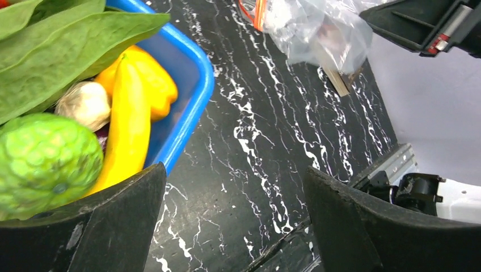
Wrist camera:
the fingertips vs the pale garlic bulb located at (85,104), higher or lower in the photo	lower
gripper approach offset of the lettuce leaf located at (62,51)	0.080 m
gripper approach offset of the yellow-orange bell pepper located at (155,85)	0.128 m
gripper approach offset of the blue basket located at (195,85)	0.133 m
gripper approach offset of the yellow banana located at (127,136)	0.058 m
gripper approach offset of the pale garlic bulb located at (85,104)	0.071 m
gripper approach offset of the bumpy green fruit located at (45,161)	0.006 m
